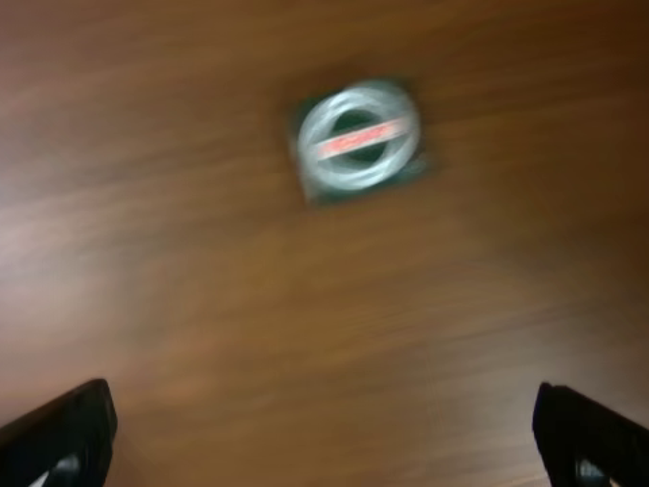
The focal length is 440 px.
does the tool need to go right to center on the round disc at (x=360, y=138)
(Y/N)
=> Y
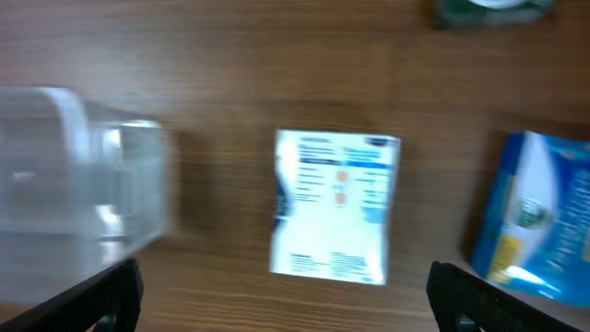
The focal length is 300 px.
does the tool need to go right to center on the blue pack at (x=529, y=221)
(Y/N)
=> Y
